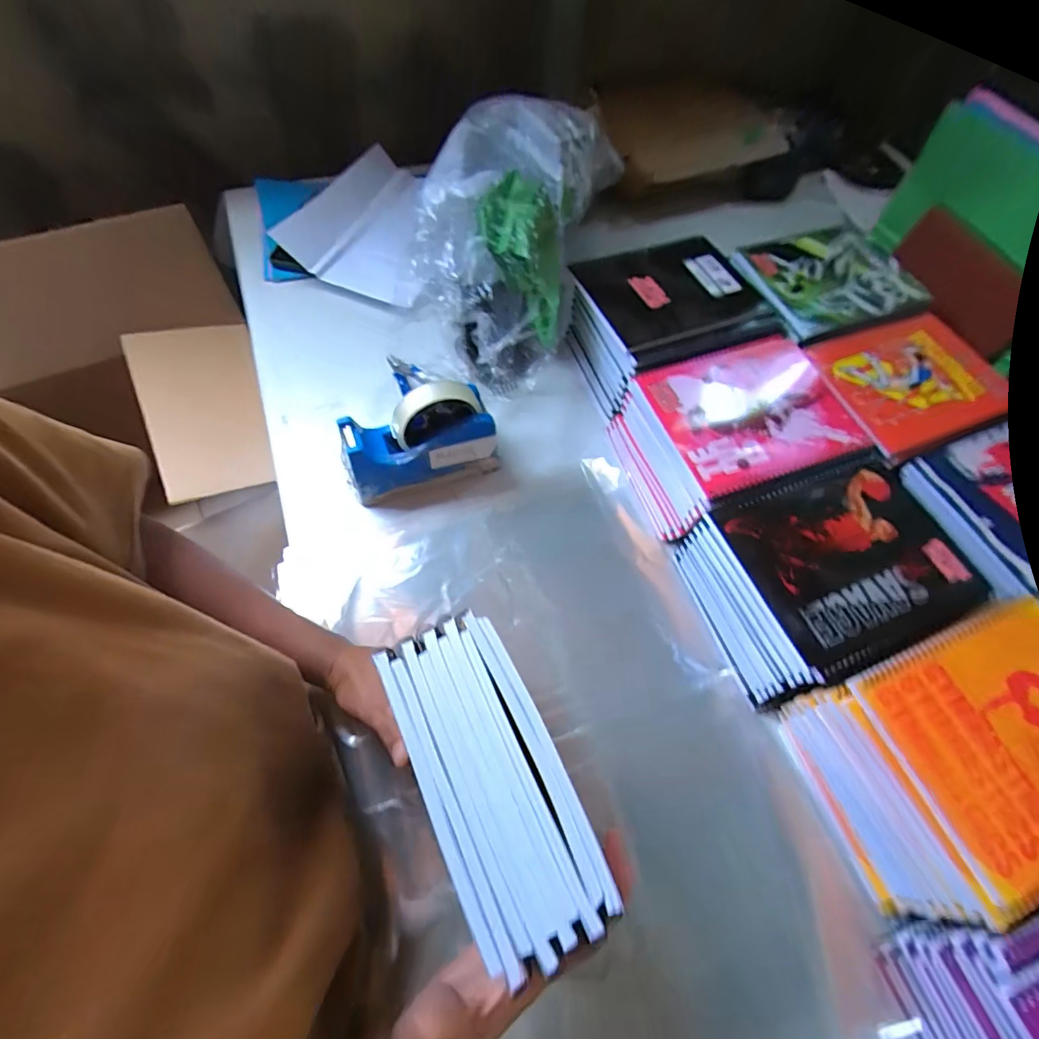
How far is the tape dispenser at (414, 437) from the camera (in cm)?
48.7
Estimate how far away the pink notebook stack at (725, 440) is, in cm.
51.6
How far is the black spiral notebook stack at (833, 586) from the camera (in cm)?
45.4
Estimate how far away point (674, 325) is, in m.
0.541
